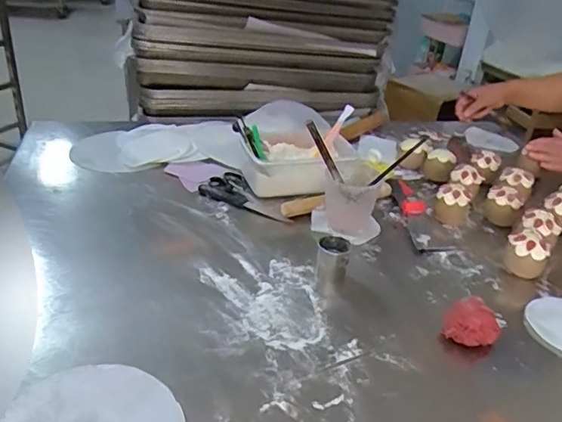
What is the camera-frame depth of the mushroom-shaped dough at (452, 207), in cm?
88.4
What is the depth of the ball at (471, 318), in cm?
63.6
